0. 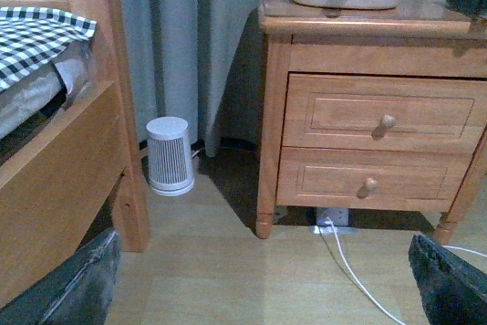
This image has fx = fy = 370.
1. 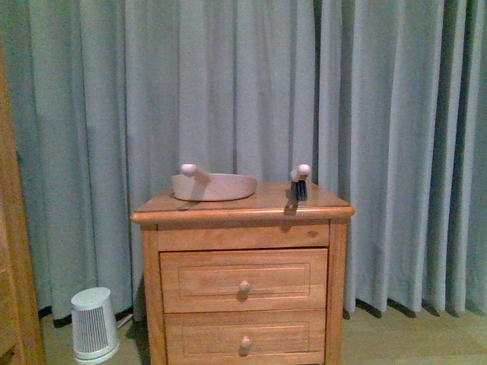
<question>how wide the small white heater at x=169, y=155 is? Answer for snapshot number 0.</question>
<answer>12.4 cm</answer>
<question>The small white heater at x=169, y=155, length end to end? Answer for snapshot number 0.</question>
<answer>22.6 cm</answer>
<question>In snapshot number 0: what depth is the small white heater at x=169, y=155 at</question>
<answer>97.6 cm</answer>
